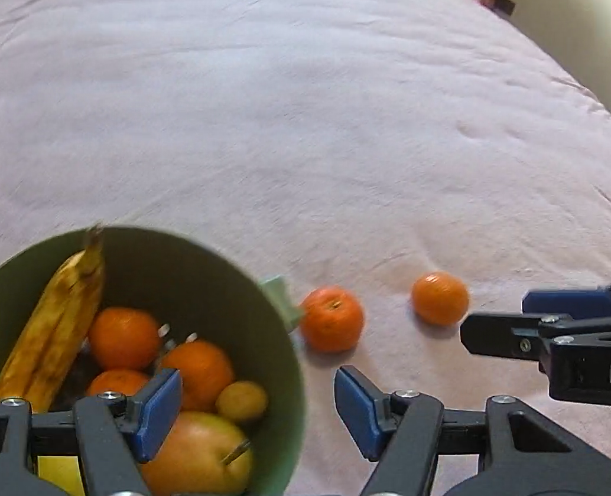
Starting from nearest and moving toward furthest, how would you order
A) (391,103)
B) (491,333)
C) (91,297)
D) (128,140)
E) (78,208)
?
(491,333) < (91,297) < (78,208) < (128,140) < (391,103)

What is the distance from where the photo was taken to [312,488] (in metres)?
0.243

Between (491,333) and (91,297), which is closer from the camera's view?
(491,333)

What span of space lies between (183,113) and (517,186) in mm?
413

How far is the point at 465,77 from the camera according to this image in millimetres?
723

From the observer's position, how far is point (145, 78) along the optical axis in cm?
50.7

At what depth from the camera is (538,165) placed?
1.865 feet

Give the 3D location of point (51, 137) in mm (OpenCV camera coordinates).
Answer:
(-266, -121, 402)

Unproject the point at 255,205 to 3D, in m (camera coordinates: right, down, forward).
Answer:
(-0.044, -0.038, 0.392)

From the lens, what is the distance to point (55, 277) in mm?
220

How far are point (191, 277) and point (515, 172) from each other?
460 millimetres

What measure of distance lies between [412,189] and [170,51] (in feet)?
1.286

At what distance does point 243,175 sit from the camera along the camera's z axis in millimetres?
416

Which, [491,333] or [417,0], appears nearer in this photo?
[491,333]

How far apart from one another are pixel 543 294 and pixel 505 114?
0.559 meters

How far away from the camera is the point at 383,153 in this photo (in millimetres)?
488

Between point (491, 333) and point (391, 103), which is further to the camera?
point (391, 103)

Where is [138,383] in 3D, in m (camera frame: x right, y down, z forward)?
(-0.095, 0.078, 0.232)

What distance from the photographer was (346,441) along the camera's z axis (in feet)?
0.884

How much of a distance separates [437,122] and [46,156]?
48.4cm

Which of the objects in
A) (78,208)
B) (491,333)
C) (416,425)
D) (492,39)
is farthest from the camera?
(492,39)

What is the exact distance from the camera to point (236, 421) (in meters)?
0.230

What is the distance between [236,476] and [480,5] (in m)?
1.597
